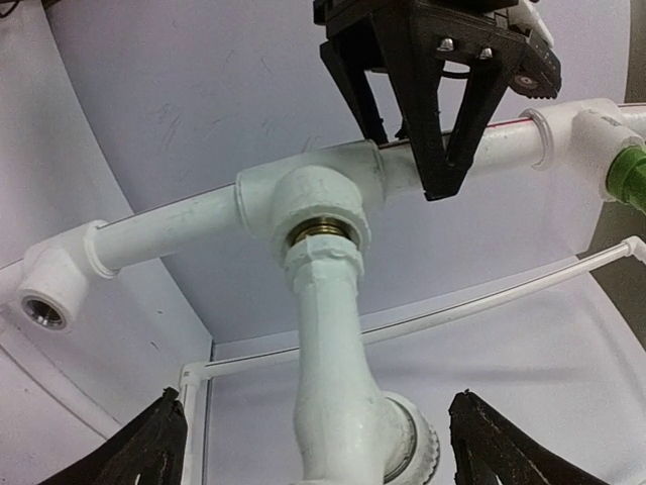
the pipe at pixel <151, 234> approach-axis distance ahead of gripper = 0.082 m
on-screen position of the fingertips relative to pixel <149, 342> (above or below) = Below
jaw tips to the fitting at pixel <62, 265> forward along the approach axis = 0.070 m
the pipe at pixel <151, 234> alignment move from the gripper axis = Left 0.082 m, then up 0.021 m
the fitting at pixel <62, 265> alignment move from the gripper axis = Left 0.138 m, then up 0.009 m
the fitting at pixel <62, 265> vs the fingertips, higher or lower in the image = Higher
